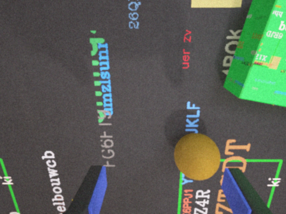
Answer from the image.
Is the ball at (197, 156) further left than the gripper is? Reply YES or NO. NO
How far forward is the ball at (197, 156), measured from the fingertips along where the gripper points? about 3.3 cm
